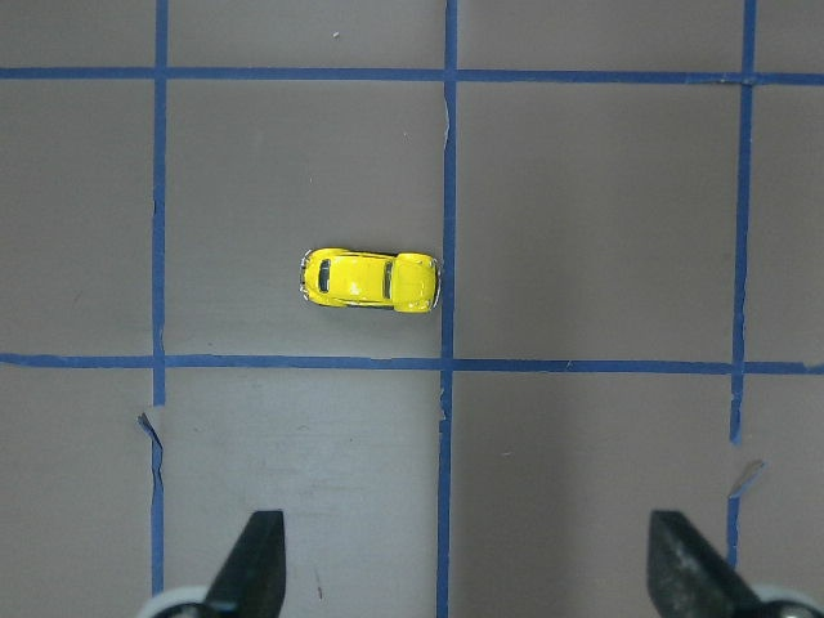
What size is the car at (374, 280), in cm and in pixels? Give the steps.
Real span ≈ 11.2 cm
Endpoints: (300, 276), (439, 284)
Apparent span = √((439 − 300)² + (284 − 276)²) = 139 px
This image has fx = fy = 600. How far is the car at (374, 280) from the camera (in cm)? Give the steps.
Distance from the camera = focal length × real span / apparent span = 600 × 11.2 / 139 = 48.3 cm
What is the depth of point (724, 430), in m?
0.494
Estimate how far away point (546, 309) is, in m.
0.493
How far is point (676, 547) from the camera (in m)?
0.129
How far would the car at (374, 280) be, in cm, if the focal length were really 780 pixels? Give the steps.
Distance from the camera = focal length × real span / apparent span = 780 × 11.2 / 139 = 62.8 cm
